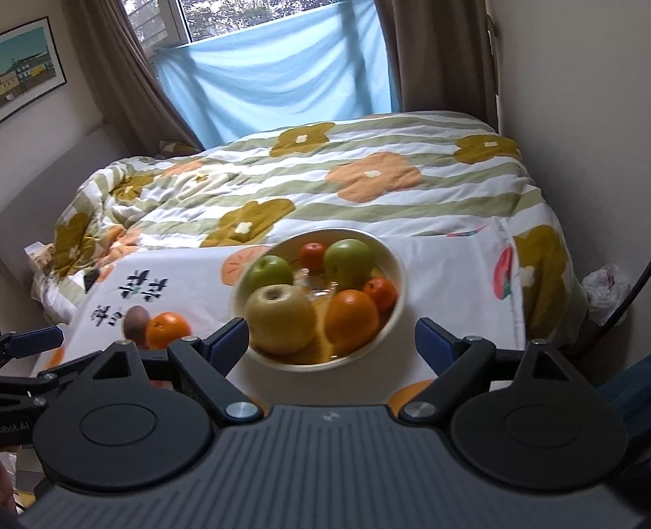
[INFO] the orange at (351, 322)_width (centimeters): 5.1
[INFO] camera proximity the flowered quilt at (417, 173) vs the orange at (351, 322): orange
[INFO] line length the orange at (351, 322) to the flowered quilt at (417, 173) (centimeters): 69.7
